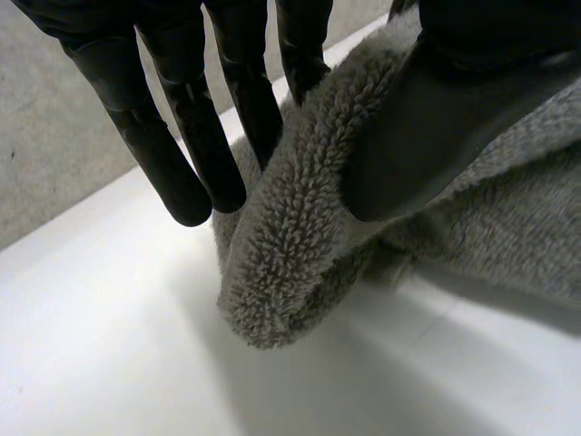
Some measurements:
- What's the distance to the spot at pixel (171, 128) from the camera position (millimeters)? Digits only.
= 581
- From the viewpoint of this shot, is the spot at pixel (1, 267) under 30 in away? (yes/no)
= yes
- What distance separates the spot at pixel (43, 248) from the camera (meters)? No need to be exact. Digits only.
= 0.46
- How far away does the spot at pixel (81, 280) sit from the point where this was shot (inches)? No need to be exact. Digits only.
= 15
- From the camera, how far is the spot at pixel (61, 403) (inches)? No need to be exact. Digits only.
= 10
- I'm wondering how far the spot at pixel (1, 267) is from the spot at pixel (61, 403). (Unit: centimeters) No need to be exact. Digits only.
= 29
